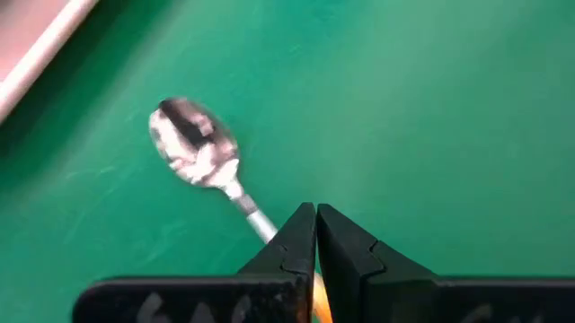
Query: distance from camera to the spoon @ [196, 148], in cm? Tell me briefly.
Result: Maybe 16cm.
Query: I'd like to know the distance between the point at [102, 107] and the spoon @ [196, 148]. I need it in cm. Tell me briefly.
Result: Around 7cm.
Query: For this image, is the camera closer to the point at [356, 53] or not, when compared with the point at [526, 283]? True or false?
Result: false
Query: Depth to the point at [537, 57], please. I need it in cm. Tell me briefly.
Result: It's roughly 18cm from the lens.
